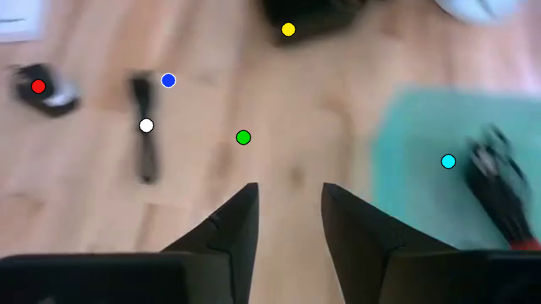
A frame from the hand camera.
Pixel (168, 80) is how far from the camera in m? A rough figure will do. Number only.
0.28
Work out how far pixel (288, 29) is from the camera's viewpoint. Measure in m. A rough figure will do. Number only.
0.25
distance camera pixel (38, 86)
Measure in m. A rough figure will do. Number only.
0.23
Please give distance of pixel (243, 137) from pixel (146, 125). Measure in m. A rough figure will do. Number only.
0.09
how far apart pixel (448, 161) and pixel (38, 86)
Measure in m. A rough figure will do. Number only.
0.36
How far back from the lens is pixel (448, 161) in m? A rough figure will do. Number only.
0.25
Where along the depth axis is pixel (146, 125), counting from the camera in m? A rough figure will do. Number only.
0.26
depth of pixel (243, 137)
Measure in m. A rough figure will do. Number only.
0.26
